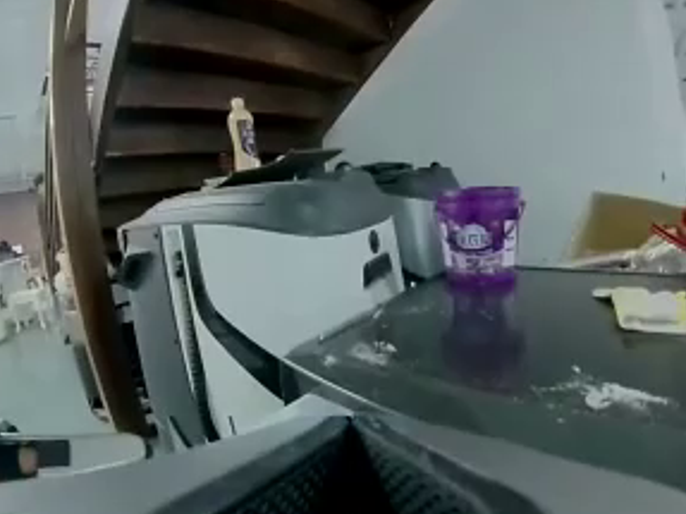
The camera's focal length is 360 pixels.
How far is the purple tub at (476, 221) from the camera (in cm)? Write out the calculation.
Physical size: about 13.3 cm
Edges: (441, 237), (515, 237)
Size in the image = 515 - 441 = 74 px
Depth = focal length * physical size / size in the image = 360 * 13.3 / 74 = 64.7 cm
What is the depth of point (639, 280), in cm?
52.3
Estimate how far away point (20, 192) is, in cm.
365.0
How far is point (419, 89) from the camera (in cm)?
168.7
